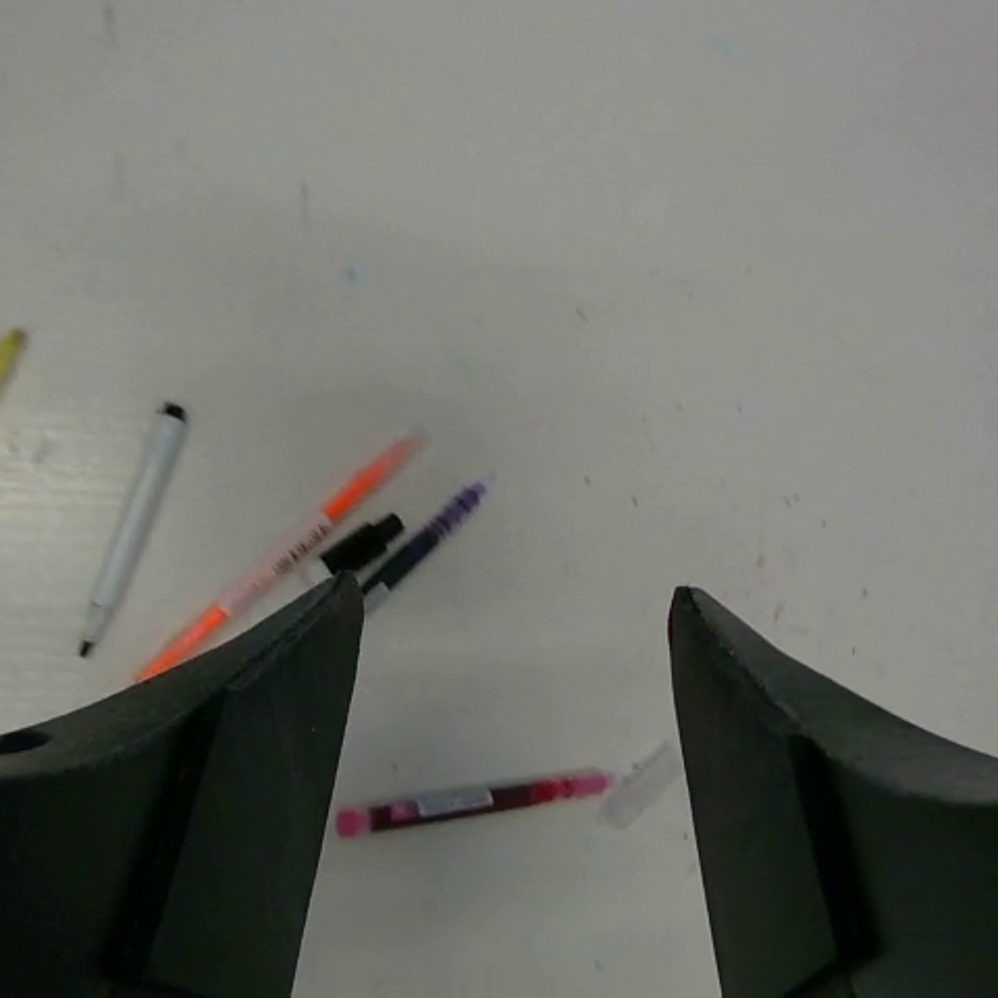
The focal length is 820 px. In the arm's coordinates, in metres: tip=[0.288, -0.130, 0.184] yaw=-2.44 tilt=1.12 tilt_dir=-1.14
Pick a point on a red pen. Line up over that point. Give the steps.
Red pen: pixel (475, 799)
Spot straight below the gripper: (307, 620)
Error right in the image ≈ 0.068 m
Error up in the image ≈ -0.068 m
Image right, in the arm's axes = (cos(yaw), sin(yaw)) = (cos(-2.44), sin(-2.44)) = (-0.764, -0.645)
Image up, in the arm's axes = (-sin(yaw), cos(yaw)) = (0.645, -0.764)
Move = error right · image right + error up · image up = 0.068 · (-0.764, -0.645) + (-0.068) · (0.645, -0.764) = (-0.096, 0.008) m
Target = tip + move = (0.288, -0.130) + (-0.096, 0.008) = (0.192, -0.122) m
Length of the move = √((-0.096)² + 0.008²) = 0.096 m
Lined up already (within 0.02 m)? 0.096 ≥ 0.02, so no
